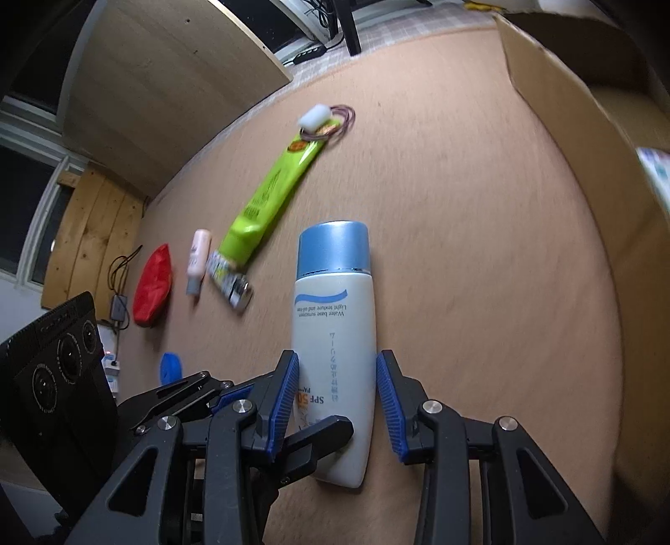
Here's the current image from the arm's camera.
If you stretched a string from the green tube at (x=250, y=226) straight to the blue cap at (x=333, y=247), how long would it be, in millimeters?
approx. 99 mm
Could a parallel gripper set to 78 mm close around the blue cap at (x=333, y=247)?
yep
Camera distance of the red pouch at (x=154, y=284), in millimeters?
approx. 265 mm
